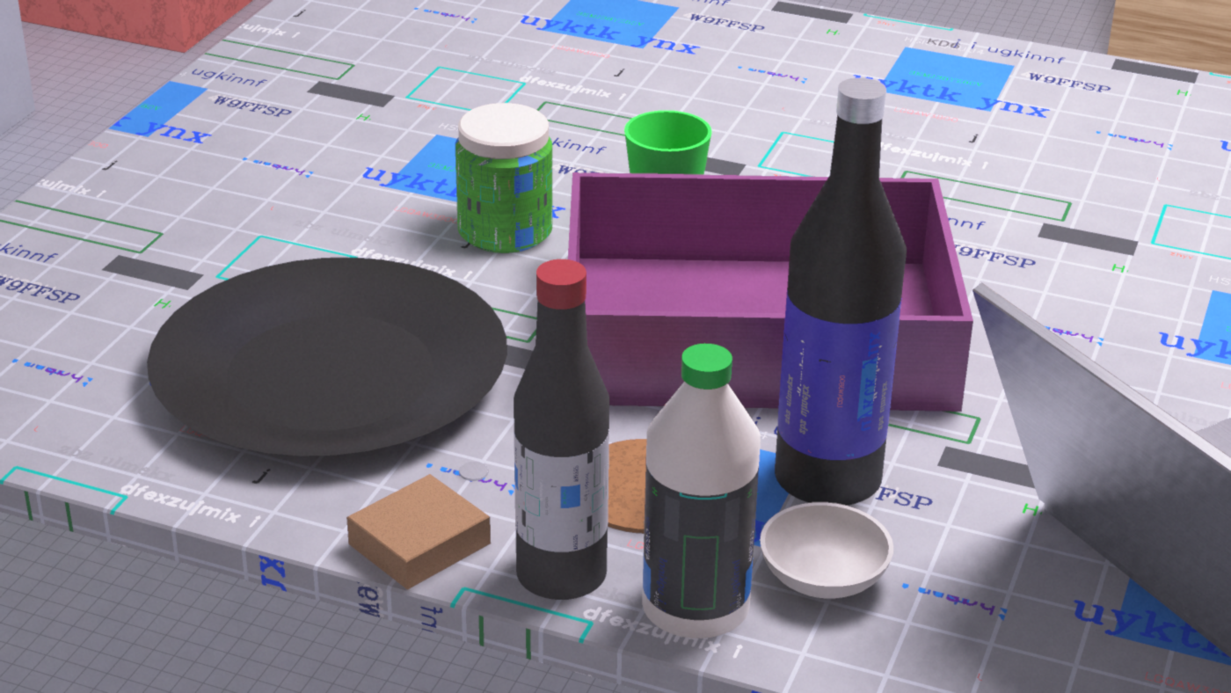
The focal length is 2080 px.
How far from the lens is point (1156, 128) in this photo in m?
1.913

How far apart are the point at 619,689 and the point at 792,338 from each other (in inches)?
38.92

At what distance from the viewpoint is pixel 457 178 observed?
5.568ft

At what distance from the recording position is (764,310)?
1.640 metres

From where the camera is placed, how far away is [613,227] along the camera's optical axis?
5.530 feet

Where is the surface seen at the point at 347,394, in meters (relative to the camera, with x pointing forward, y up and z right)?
(1.534, -0.035, -0.197)

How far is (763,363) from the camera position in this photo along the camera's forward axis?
59.53 inches

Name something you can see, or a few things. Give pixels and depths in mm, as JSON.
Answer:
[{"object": "coin", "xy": [473, 470], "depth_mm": 1462}, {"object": "box", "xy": [418, 531], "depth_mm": 1369}]

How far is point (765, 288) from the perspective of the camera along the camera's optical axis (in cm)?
166.7

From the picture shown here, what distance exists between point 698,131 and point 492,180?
7.30 inches

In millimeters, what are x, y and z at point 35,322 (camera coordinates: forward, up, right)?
(1617, 19, -450)

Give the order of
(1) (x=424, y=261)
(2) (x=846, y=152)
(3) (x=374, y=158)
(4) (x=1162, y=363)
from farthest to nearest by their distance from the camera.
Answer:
(3) (x=374, y=158) → (1) (x=424, y=261) → (4) (x=1162, y=363) → (2) (x=846, y=152)

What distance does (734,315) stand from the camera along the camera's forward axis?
1492mm

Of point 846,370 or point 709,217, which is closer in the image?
point 846,370

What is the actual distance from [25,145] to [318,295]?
1844 millimetres

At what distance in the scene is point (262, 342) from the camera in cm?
159.0

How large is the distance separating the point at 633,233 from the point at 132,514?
1.585ft

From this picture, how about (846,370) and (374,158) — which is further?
(374,158)
